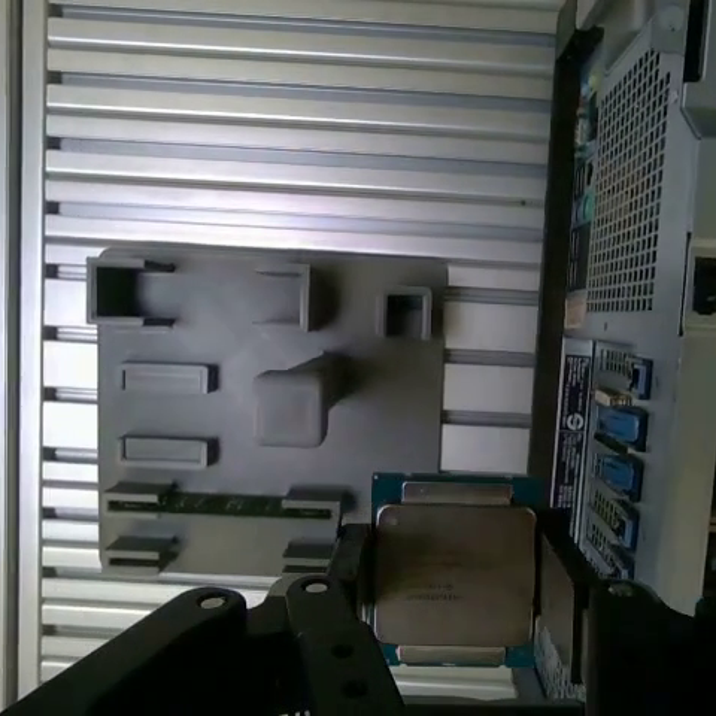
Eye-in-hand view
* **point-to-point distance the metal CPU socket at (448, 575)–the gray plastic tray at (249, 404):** 24 cm.
